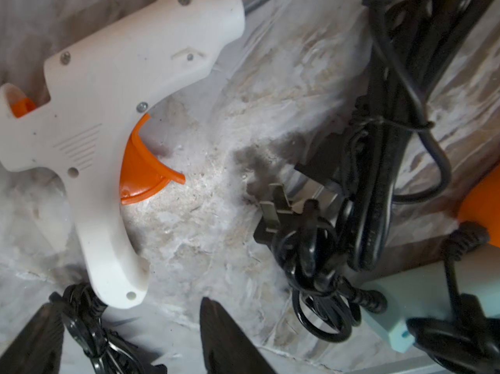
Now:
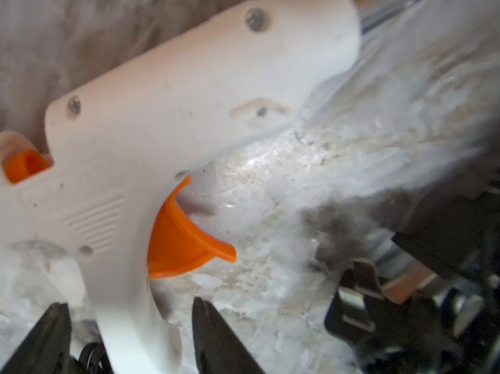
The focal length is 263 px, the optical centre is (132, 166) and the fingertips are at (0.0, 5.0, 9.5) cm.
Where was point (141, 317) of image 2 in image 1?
[117, 233]
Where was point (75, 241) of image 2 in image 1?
[65, 164]
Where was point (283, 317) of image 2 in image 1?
[229, 248]
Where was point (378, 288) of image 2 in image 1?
[289, 206]
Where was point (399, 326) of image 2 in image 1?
[295, 219]
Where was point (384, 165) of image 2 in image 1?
[284, 113]
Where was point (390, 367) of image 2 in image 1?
[295, 255]
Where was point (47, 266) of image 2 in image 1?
[36, 212]
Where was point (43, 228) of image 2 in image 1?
[40, 153]
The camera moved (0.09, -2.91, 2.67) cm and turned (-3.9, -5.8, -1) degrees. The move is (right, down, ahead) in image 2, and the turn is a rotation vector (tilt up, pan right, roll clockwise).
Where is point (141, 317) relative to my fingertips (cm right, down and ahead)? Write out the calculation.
Same point in image 1: (117, 233)
Lens distortion: small
Without the rotation = (117, 233) rotated by (3.9, 5.8, 1) degrees = (143, 214)
Shift in y = 214 - 317 = -103 px
Pixels from centre = 214 - 166 = 48 px
Depth = (focal length × move down - pixels from centre × move ahead) / shift = (263 × (-2.91) - 48 × 2.67) / (-103) = (-765.33 - 128.16) / (-103) = -893.49 / (-103) = 8.7 cm
Right of the camera ≈ 0.3 cm
Down from the camera ≈ 4.7 cm
From the fingertips = (right, down, depth) - fingertips = (0.3, 4.7, 8.7) - (0.0, 5.0, 9.5) = (0.3, -0.3, -0.8) cm
Is that point where the fingertips would close? yes
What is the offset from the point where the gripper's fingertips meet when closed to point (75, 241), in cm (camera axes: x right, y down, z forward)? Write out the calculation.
Same point in image 1: (65, 164)
Lens distortion: small
Without the rotation = (65, 164) rotated by (3.9, 5.8, 1) degrees = (93, 145)
Shift in y = 145 - 241 = -96 px
Pixels from centre = 145 - 166 = -21 px
Depth = (focal length × move down - pixels from centre × move ahead) / shift = (263 × (-2.91) - (-21) × 2.67) / (-96) = (-765.33 - (-56.07)) / (-96) = -709.26 / (-96) = 7.4 cm
Right of the camera = (x - centre x) × depth / focal length = (75 - 132) × 7.4 / 263 = -1.6 cm
Down from the camera = (y - centre y) × depth / focal length = (241 - 166) × 7.4 / 263 = 2.1 cm
From the fingertips = (right, down, depth) - fingertips = (-1.6, 2.1, 7.4) - (0.0, 5.0, 9.5) = (-1.6, -2.9, -2.1) cm
Is that point where the fingertips would close? no
